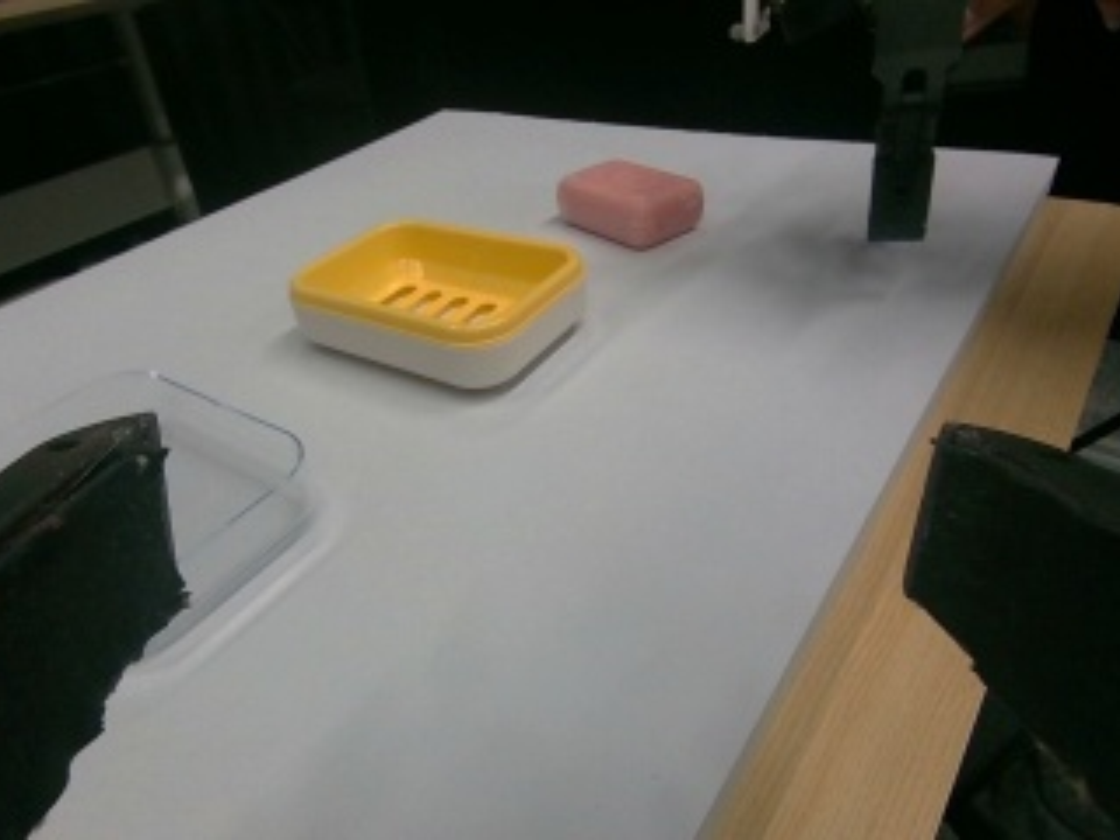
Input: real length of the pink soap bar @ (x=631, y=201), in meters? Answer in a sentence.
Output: It measures roughly 0.082 m.
